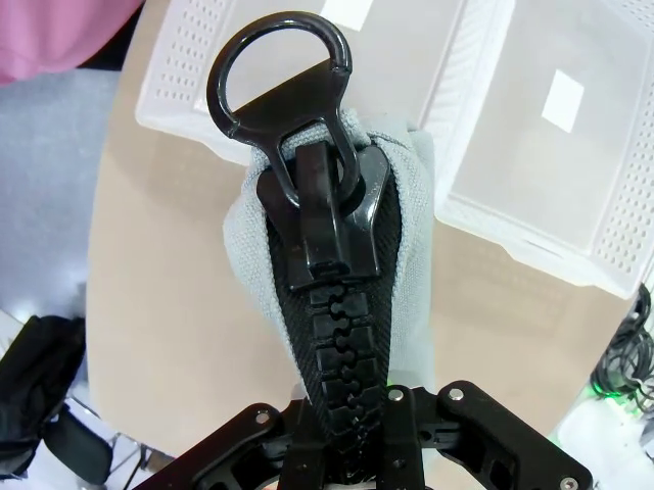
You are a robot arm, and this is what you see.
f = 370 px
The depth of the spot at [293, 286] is 8.5 centimetres.
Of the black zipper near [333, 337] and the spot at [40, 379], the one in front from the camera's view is the black zipper near [333, 337].
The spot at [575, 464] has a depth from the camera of 6.6 centimetres.
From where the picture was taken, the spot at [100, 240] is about 33.0 centimetres away.
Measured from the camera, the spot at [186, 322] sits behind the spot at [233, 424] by 25.9 centimetres.
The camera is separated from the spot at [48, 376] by 110.5 centimetres.
